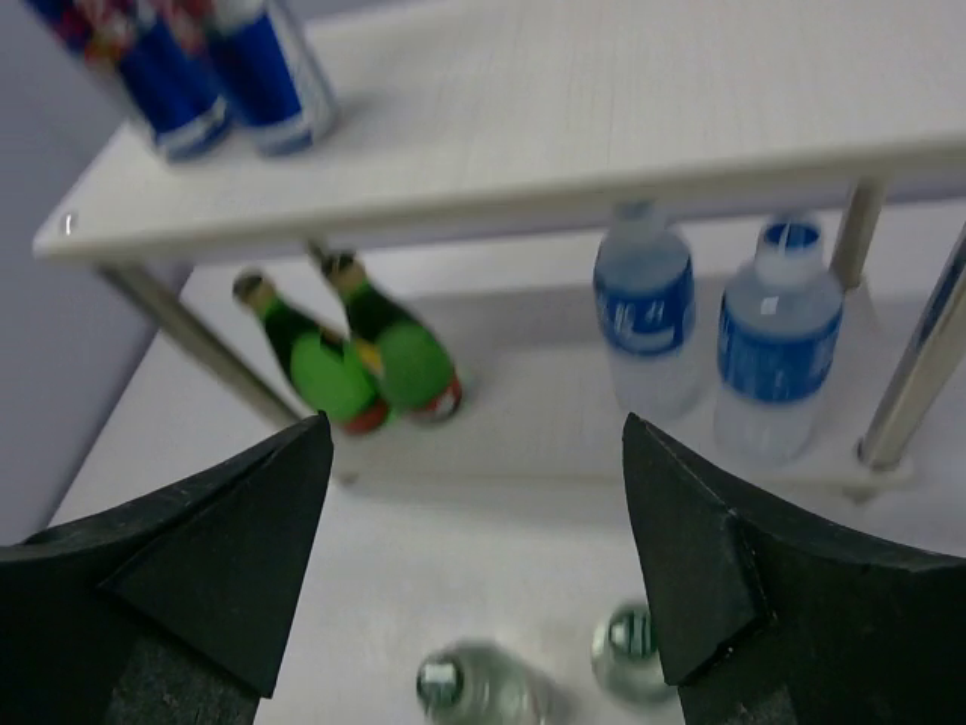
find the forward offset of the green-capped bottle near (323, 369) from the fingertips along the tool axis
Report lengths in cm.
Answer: 21.7 centimeters
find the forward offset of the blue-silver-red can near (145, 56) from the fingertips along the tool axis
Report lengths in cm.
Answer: 21.8 centimeters
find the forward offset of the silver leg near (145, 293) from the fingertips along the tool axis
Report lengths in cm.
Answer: 18.7 centimeters
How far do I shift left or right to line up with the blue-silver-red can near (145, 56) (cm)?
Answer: left by 17.0 centimeters
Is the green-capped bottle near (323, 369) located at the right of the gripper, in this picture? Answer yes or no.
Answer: no
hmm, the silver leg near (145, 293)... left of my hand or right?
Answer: left
